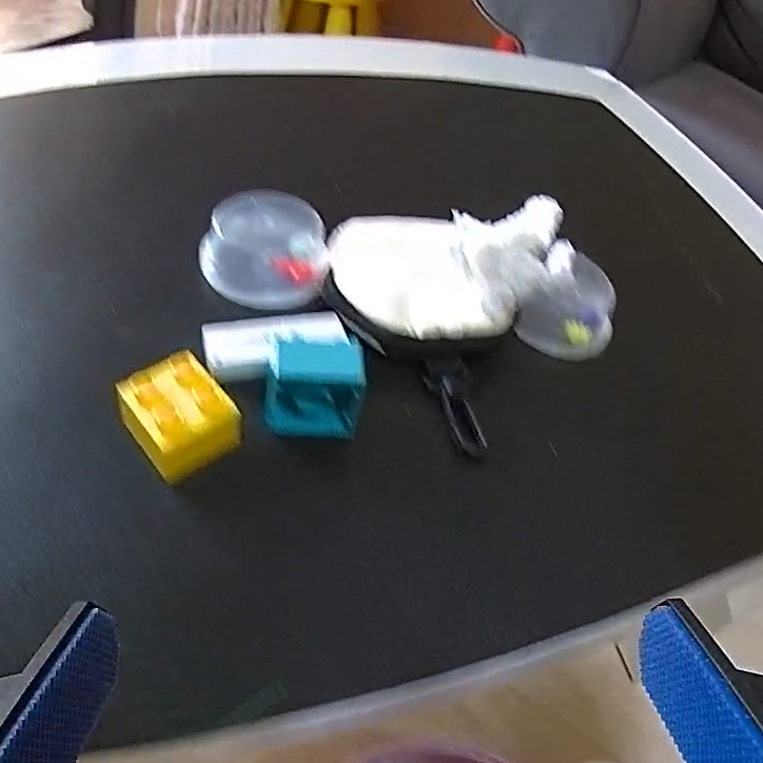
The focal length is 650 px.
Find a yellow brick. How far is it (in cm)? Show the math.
Position in the image: (175, 407)
Opposite edges: (151, 366), (208, 463)
Size in the image = sqrt((208 - 151)^2 + (463 - 366)^2) = 113 px
Real size ≈ 4.0 cm
Distance = focal length * real size / size in the image = 650 * 4.0 / 113 = 23.0 cm
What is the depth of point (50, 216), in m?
0.293
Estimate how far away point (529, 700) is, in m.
0.642
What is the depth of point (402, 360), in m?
0.273
